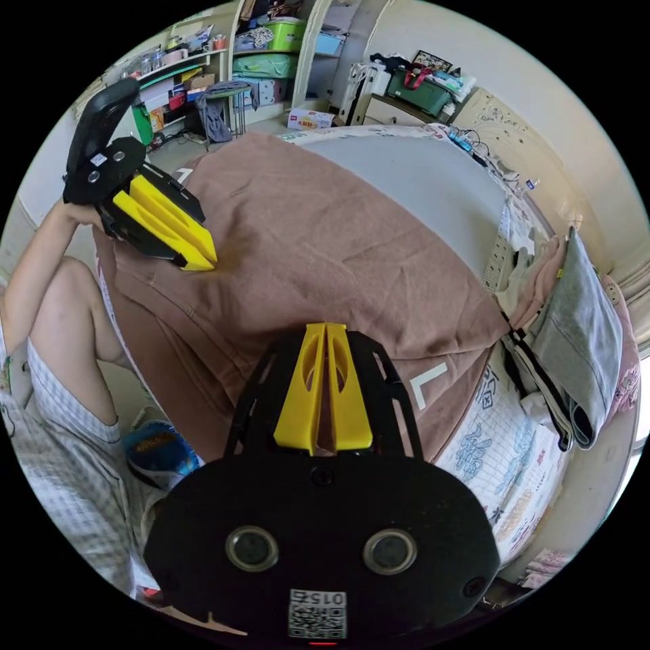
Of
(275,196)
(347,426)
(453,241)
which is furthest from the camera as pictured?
(453,241)

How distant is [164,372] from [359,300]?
207 millimetres

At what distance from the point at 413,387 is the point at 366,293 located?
0.108m

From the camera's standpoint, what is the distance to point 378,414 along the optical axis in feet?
0.219

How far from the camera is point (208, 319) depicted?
0.160m

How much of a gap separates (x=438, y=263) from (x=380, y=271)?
108mm

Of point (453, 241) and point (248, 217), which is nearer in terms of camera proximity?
point (248, 217)

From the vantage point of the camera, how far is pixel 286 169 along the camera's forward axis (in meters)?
0.231

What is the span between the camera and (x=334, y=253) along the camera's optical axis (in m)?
0.192

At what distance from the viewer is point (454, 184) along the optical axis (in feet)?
1.337

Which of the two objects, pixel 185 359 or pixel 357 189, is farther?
pixel 357 189

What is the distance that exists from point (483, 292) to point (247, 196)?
37.4cm

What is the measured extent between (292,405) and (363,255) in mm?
179

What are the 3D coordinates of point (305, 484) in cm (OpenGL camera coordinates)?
(-0.6, -4.2, -4.2)

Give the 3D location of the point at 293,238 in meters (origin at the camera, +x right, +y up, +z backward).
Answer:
(-0.035, 0.096, -0.187)

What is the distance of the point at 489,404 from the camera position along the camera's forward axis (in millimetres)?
246

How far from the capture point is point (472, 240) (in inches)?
12.75

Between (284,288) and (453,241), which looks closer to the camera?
(284,288)

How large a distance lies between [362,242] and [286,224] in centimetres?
9.0

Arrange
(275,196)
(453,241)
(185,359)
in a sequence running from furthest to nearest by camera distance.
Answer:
(453,241) > (275,196) > (185,359)

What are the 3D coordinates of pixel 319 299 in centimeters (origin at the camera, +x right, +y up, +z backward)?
(-0.6, 2.8, -17.4)

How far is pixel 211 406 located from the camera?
151 millimetres

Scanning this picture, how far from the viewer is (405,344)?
0.631 ft
